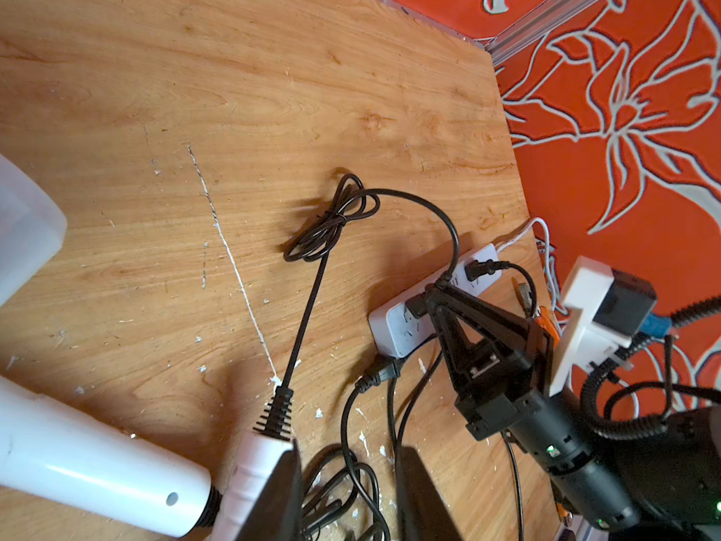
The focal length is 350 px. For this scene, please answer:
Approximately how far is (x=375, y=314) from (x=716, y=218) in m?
0.556

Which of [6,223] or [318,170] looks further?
[318,170]

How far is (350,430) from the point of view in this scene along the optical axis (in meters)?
0.296

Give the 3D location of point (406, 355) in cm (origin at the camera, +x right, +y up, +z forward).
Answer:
(4.3, -7.4, 32.9)

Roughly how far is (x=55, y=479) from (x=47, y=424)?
0.022 meters

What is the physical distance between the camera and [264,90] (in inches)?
11.53

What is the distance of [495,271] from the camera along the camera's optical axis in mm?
435

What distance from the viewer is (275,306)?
26.7 cm

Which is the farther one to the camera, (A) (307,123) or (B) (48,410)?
(A) (307,123)

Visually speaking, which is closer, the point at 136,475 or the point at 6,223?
the point at 6,223

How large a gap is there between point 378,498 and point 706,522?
21.2cm

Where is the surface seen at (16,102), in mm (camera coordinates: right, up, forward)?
(-189, 86, 181)

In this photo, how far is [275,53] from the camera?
0.306 metres

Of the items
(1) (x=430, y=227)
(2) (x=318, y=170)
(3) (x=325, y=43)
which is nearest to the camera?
(2) (x=318, y=170)

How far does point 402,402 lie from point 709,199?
0.550 m

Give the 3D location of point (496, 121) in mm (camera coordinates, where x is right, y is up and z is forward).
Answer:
(232, 239, 602)

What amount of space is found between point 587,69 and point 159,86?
26.41 inches

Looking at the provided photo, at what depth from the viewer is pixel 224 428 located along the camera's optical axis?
0.227 metres

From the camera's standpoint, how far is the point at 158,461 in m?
0.174

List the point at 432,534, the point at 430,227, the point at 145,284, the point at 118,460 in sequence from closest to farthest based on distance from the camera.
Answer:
the point at 432,534 → the point at 118,460 → the point at 145,284 → the point at 430,227

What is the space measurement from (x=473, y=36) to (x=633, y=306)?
22.62 inches

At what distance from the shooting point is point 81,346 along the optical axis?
18.4 centimetres

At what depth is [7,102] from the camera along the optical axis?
179 mm
